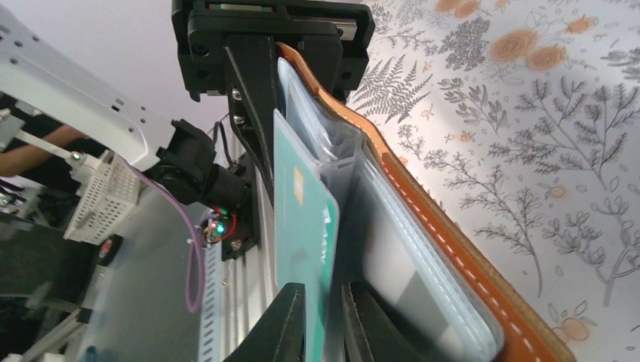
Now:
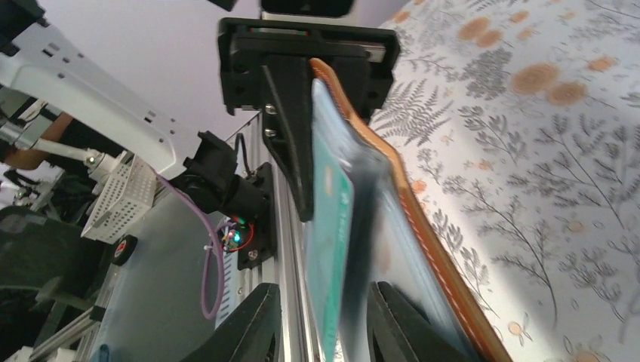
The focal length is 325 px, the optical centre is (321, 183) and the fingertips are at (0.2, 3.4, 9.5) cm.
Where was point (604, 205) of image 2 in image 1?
[586, 168]
